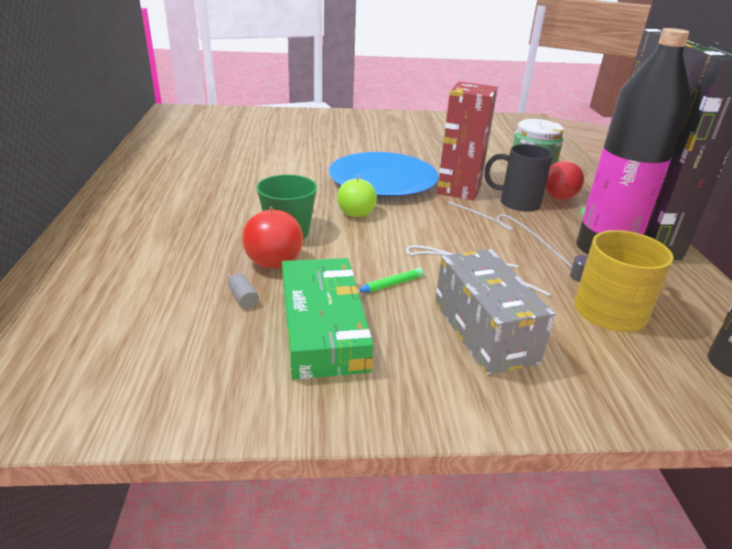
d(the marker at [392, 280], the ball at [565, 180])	41.3 cm.
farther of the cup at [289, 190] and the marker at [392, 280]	The cup.
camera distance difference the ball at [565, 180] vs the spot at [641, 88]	24.8 cm.
